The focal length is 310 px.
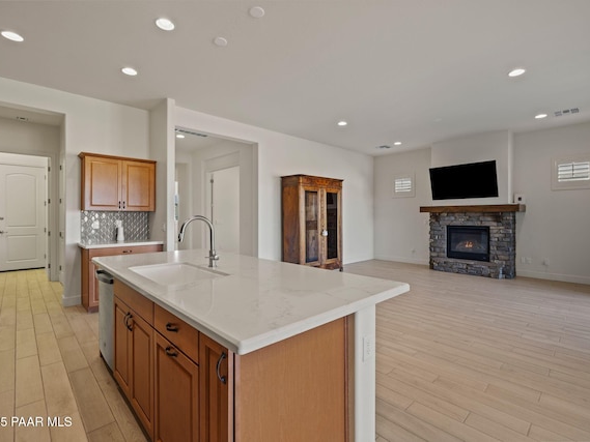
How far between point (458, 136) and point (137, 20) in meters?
5.77

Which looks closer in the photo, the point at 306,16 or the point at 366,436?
the point at 366,436

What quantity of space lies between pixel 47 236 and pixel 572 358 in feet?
26.4

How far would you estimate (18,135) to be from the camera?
16.2 feet

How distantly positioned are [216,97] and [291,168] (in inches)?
92.7

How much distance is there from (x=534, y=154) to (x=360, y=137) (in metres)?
3.22

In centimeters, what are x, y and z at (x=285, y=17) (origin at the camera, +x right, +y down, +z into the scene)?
(-7, -162, 244)

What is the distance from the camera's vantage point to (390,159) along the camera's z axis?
7.81 m

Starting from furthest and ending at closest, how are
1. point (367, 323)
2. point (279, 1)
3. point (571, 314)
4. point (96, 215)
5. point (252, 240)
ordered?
point (252, 240), point (96, 215), point (571, 314), point (279, 1), point (367, 323)

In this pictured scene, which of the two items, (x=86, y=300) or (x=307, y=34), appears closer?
(x=307, y=34)

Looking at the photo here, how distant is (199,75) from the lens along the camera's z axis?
345 centimetres

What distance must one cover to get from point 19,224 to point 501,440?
8.58 meters

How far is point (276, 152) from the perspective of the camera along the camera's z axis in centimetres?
591

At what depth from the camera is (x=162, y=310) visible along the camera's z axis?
1.38 metres

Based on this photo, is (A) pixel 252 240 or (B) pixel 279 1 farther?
(A) pixel 252 240

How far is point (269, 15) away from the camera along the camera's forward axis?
7.93 feet

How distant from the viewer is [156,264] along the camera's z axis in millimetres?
2140

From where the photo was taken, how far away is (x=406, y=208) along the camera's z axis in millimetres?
7480

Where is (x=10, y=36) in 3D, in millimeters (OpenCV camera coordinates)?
(-2481, -1613, 2738)

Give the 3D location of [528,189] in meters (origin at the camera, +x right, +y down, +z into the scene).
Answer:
(4.40, -0.58, 5.71)

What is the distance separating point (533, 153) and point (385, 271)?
3.53 metres

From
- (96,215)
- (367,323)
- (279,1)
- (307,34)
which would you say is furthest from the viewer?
(96,215)

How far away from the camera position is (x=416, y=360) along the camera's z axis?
97.8 inches
